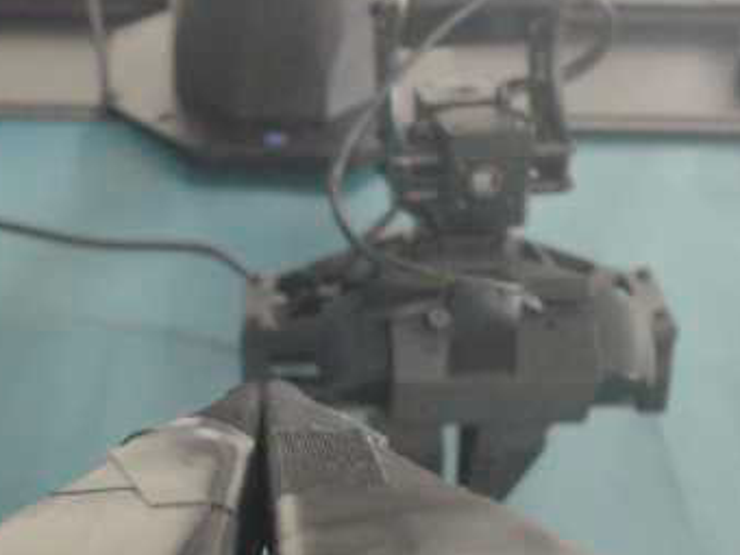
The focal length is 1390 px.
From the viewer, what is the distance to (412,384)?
17.17 inches

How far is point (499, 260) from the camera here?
0.455 meters

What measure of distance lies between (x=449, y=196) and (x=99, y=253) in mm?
275

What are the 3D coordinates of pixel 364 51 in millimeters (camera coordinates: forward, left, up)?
(757, 3, 122)

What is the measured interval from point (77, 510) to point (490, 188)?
36.5cm

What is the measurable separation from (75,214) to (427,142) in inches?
11.78

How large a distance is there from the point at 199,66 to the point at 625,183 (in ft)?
0.783

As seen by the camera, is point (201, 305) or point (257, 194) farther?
point (257, 194)

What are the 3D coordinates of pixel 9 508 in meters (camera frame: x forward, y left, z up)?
(0.538, 0.142, -0.091)

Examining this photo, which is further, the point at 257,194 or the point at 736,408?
the point at 257,194

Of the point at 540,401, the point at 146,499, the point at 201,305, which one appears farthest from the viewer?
the point at 201,305

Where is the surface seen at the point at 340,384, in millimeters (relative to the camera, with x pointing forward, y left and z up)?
(451, 10, -35)

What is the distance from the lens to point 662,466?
57.8cm

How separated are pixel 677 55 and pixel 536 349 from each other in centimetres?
49.0

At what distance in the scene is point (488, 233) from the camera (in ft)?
1.515

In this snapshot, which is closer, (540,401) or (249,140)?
(540,401)

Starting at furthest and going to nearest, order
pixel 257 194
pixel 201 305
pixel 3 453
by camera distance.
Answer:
pixel 257 194 → pixel 201 305 → pixel 3 453

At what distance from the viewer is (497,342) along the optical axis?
0.435 m

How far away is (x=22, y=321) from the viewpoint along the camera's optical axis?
636 mm

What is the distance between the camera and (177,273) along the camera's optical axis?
0.672 metres

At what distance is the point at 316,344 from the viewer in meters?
0.460

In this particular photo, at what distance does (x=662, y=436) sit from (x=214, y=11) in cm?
32.1

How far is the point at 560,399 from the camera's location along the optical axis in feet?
1.444
